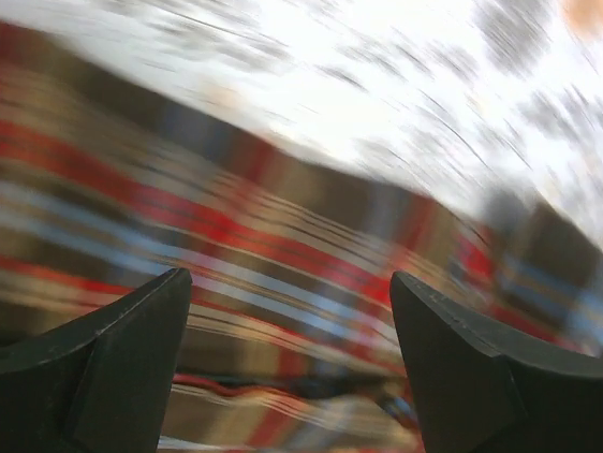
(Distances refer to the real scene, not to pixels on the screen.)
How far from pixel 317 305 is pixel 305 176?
0.085m

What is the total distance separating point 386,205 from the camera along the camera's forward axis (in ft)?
0.842

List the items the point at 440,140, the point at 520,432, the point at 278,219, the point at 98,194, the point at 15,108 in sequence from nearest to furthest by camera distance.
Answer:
the point at 520,432 < the point at 15,108 < the point at 98,194 < the point at 278,219 < the point at 440,140

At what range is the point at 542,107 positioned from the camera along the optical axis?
0.298m

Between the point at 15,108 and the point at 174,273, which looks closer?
the point at 174,273

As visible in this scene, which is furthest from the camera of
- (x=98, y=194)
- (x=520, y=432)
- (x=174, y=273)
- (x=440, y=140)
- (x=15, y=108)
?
(x=440, y=140)

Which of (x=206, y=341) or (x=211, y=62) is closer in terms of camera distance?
(x=211, y=62)

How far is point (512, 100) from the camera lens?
286 millimetres

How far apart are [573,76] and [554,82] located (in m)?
0.018

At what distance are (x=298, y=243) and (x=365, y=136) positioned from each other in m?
0.075

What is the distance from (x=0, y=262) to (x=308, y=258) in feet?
0.523

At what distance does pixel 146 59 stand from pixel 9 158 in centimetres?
7.6

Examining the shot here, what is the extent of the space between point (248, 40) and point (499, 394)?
19.5cm

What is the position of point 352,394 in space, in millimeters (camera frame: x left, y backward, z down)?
(-35, -291, 116)

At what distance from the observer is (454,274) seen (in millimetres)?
300

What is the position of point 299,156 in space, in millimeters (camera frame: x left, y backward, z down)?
(1, -242, -40)

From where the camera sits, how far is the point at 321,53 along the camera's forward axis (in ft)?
0.745

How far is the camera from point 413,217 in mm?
266

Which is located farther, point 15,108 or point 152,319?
point 15,108

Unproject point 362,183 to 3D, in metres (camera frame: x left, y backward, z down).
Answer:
(-0.036, -0.255, -0.026)

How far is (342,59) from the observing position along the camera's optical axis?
233 mm

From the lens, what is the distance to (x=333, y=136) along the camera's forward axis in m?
0.247

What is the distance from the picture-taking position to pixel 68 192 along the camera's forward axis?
19.7 cm
